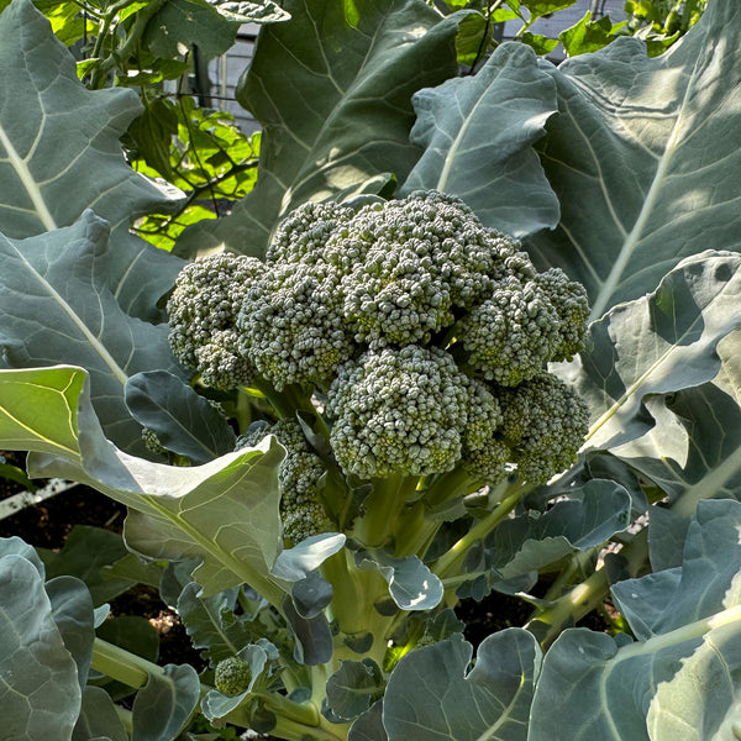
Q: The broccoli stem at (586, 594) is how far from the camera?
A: 50.7 cm
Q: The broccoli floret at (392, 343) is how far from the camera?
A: 43.9 cm
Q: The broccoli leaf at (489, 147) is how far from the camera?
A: 52.0 cm
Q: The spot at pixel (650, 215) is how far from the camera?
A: 54.9 cm
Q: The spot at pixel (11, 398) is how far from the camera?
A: 35.7 cm
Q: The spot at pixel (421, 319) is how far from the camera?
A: 43.3 cm
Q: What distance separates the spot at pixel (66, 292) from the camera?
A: 48.0 cm
